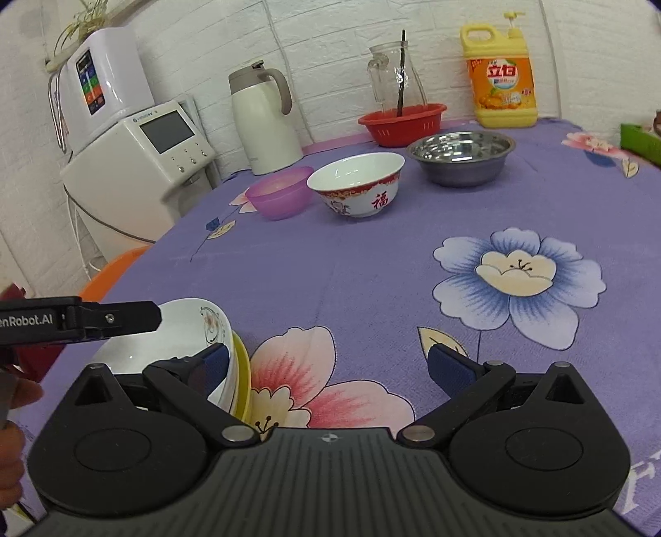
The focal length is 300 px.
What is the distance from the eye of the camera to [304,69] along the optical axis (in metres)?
0.632

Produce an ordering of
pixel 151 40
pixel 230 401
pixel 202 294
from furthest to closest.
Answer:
pixel 151 40 > pixel 202 294 > pixel 230 401

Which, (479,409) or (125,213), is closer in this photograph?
(479,409)

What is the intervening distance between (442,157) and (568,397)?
37.9 cm

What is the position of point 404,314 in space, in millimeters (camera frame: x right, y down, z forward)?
(50, 32, 207)

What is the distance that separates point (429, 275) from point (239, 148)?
728mm

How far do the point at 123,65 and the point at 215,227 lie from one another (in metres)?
0.567

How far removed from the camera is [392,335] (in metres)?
0.195

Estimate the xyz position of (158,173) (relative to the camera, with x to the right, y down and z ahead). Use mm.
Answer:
(-395, -216, 602)

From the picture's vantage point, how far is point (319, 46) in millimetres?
591

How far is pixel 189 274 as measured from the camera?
35.6 cm

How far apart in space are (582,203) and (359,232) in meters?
0.251

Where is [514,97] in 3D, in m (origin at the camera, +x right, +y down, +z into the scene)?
(0.372, -0.349, 0.476)

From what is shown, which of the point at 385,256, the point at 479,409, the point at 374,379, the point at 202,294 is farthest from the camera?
the point at 202,294

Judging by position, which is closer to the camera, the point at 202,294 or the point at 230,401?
the point at 230,401

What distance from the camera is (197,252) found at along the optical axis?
405 millimetres

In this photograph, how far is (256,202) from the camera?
0.389 m

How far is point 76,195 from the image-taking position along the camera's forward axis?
67.4 centimetres

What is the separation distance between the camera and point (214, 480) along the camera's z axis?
4.1 cm

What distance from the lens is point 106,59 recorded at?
0.464 meters

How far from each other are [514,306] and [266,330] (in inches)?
7.19

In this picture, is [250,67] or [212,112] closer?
[250,67]

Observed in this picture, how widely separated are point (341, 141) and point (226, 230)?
0.404m
